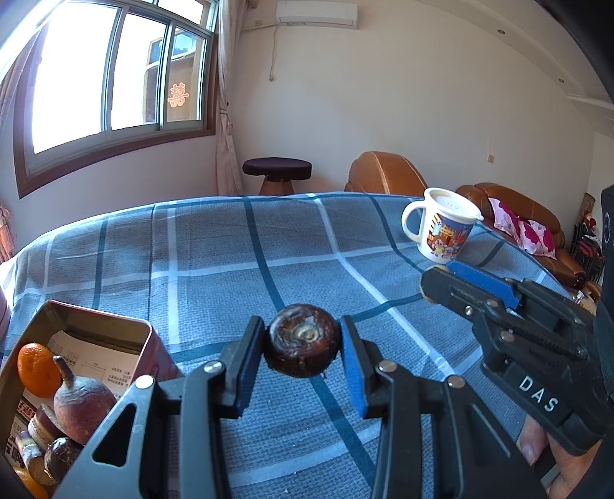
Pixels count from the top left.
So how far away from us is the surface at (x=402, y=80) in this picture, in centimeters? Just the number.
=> 161.0
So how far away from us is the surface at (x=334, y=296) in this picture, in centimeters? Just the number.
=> 24.3
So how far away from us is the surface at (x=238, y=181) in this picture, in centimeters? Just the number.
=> 224.2
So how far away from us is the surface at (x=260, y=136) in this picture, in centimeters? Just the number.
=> 212.3
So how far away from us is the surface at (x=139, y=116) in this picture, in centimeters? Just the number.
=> 104.3
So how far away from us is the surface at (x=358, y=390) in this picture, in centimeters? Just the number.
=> 7.3
